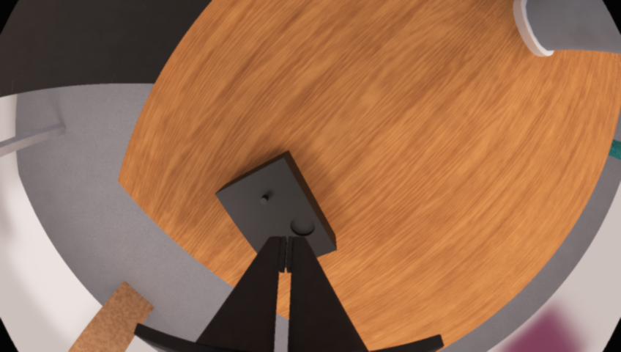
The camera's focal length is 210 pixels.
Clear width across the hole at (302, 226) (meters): 0.023
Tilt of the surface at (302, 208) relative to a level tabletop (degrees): 0
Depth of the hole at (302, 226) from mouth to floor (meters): 0.005
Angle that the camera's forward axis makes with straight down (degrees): 19
